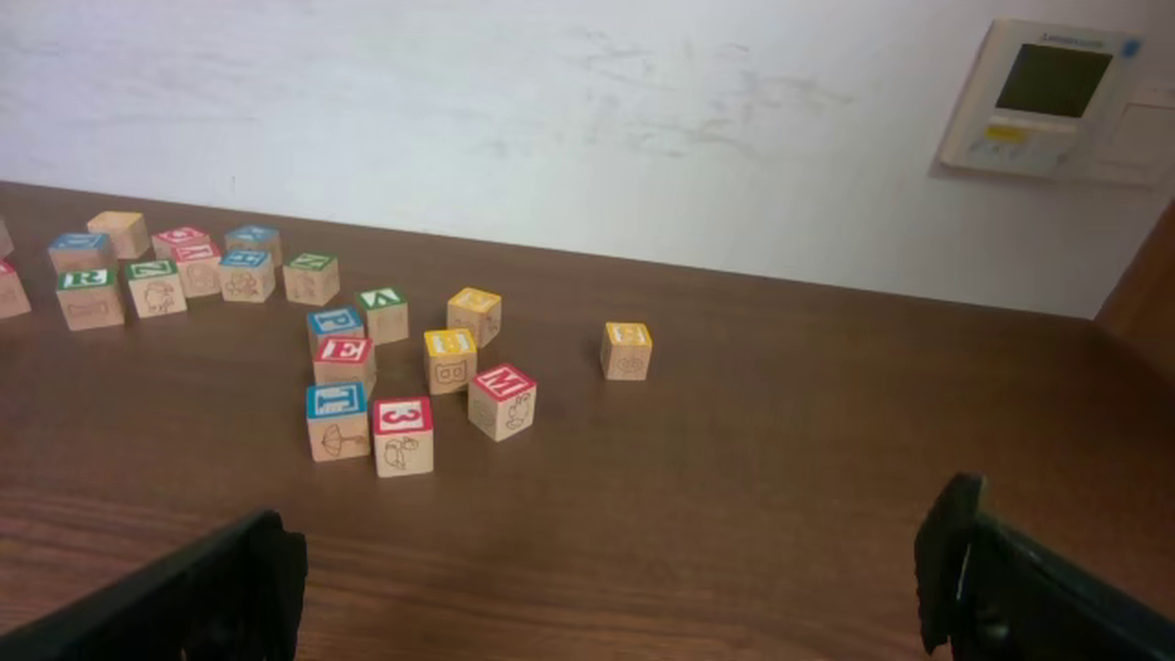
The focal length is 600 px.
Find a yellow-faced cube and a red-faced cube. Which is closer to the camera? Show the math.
Yellow-faced cube: pixel (474, 305), depth ≈ 43.9 cm
Red-faced cube: pixel (344, 358), depth ≈ 36.4 cm
Depths: 36.4 < 43.9
Closer: red-faced cube
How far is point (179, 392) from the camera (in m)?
0.364
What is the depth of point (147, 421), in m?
0.340
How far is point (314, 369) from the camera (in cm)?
36.1
